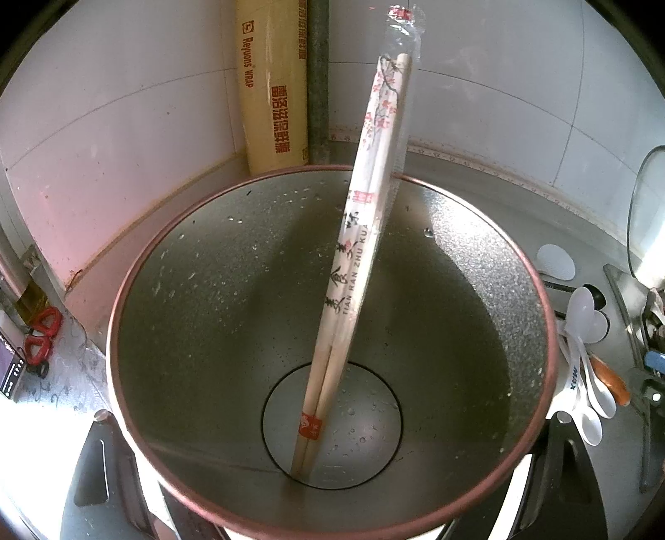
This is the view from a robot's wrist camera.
Give the 3D distance separating the surface at (512, 138) and the surface at (179, 129). (in m) Just the number.
0.455
Give the 3D distance separating the surface at (266, 137) and the surface at (476, 197). (in m) Just the number.
0.335
Give the 3D distance separating the surface at (538, 165) and the surface at (524, 162). (in m) Just the number.
0.026
